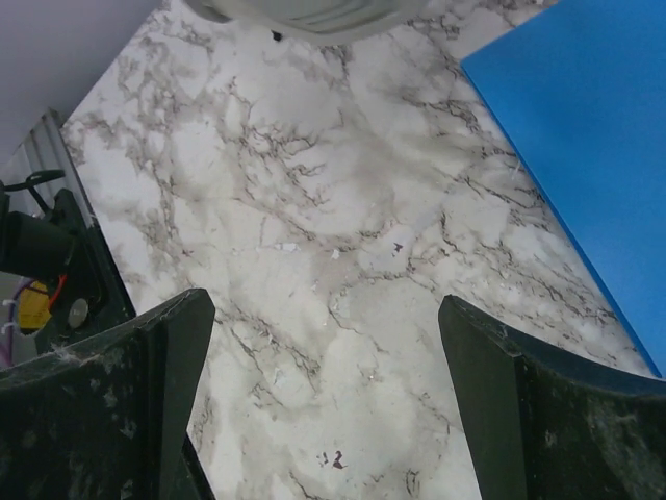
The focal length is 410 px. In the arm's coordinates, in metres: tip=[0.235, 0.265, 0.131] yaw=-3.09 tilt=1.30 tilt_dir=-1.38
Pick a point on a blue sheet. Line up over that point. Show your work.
Blue sheet: at (572, 83)
Where the gripper would land: (416, 352)
Gap right in the image ≈ 0.115 m
Gap up in the image ≈ 0.144 m
Image right, in the arm's axes = (cos(yaw), sin(yaw)) = (cos(-3.09), sin(-3.09)) = (-0.999, -0.052)
Image up, in the arm's axes = (-sin(yaw), cos(yaw)) = (0.052, -0.999)
Move = gap right × image right + gap up × image up = 0.115 × (-0.999, -0.052) + 0.144 × (0.052, -0.999) = (-0.107, -0.150) m
New position = tip + move = (0.235, 0.265) + (-0.107, -0.150) = (0.128, 0.115) m
Distance to move = √((-0.107)² + (-0.150)²) = 0.184 m
Lined up already (within 0.02 m)? 0.184 ≥ 0.02, so no
